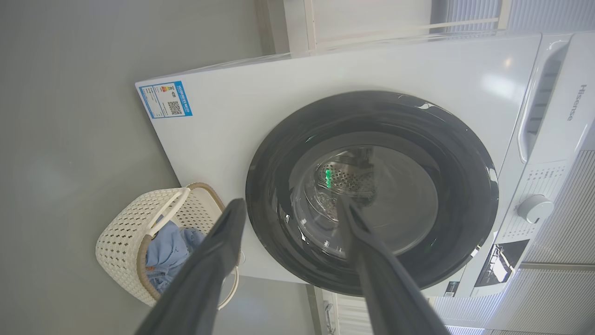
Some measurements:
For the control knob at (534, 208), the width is 5.2 centimeters.
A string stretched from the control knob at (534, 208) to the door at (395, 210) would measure 22.9 centimeters.
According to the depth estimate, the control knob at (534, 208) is 38.1 centimeters from the camera.
